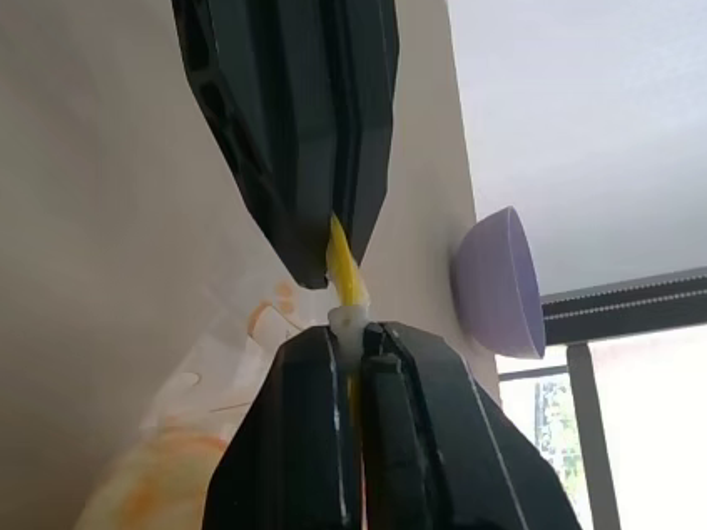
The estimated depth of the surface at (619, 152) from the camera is 918 mm.
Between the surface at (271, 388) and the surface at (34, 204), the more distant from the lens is the surface at (34, 204).
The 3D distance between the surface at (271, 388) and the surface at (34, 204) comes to 110 mm.
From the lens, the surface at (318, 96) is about 100 mm away.
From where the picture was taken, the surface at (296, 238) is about 108 mm away.
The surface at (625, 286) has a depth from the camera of 910 mm.
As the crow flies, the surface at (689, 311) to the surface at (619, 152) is 228 mm.
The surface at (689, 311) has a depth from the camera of 894 mm.
